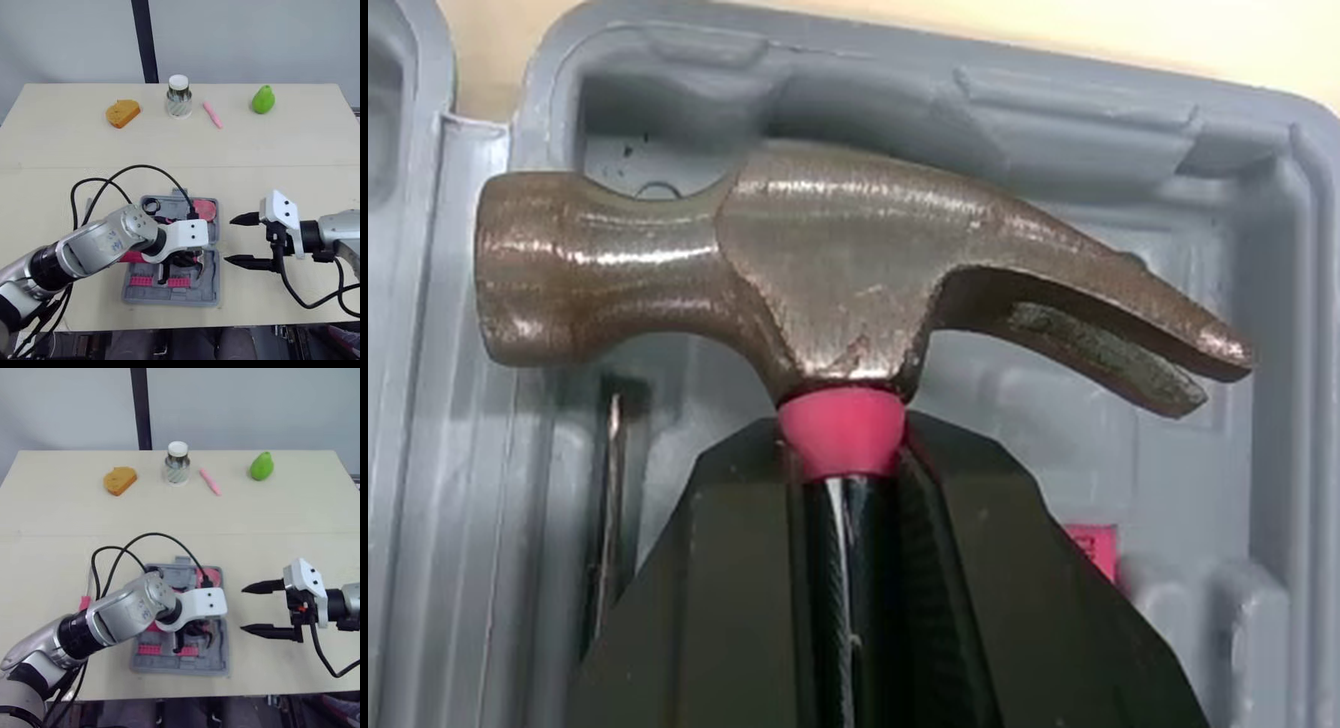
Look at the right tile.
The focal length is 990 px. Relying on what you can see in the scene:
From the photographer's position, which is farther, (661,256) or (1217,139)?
(1217,139)

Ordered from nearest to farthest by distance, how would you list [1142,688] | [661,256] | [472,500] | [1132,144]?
[1142,688]
[661,256]
[472,500]
[1132,144]

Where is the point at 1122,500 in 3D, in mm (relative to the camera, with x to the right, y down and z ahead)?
(36, 19, 142)

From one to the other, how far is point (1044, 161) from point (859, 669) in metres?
0.089

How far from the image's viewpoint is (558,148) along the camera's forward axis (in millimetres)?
131

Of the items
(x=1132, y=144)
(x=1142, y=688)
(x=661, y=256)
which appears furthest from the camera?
(x=1132, y=144)

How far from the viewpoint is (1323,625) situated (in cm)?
14.6

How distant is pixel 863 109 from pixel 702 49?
0.077 feet

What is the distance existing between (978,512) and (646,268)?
40 mm

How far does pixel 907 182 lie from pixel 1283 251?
0.079 meters

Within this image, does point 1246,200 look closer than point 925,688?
No

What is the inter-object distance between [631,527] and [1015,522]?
6.5cm

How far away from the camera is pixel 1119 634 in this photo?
0.225 ft

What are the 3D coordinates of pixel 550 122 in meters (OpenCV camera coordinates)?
(-0.041, -0.032, 0.132)

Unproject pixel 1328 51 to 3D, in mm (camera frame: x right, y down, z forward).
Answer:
(75, -50, 167)

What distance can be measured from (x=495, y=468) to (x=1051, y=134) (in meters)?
0.088

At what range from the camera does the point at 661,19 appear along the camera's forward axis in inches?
5.28

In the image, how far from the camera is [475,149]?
0.131 metres

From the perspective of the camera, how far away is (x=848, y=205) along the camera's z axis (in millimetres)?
98

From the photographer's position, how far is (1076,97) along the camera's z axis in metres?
0.144

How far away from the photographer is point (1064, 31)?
16.0 cm

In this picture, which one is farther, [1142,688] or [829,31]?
[829,31]

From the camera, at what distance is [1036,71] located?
5.65 inches
